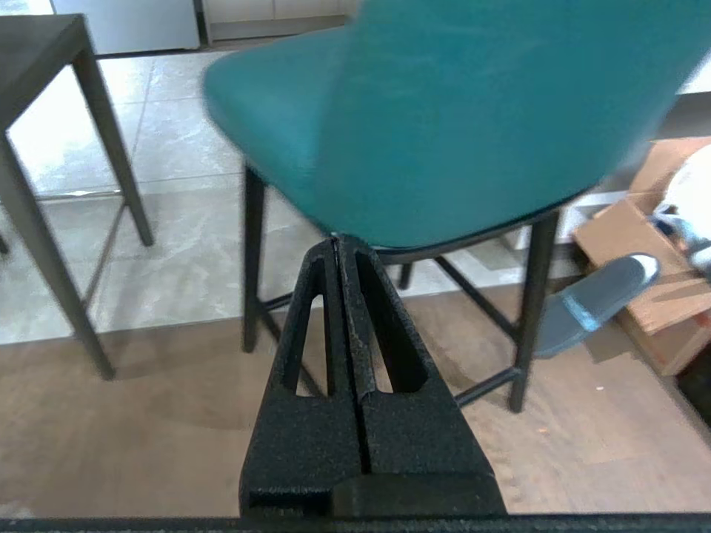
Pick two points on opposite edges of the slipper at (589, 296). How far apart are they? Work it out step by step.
True span: about 9.9 cm
Edge pixels: (580, 280), (604, 322)
Span in the image = sqrt((604 - 580)^2 + (322 - 280)^2) = 48 px
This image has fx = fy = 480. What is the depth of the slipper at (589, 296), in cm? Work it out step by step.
Distance = focal length * true span / span in the image = 480 * 9.9 / 48 = 99.0 cm
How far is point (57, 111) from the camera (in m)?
1.936
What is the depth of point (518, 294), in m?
1.146
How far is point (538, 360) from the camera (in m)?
1.010
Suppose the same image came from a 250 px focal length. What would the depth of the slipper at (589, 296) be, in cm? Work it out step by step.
Distance = focal length * true span / span in the image = 250 * 9.9 / 48 = 51.6 cm
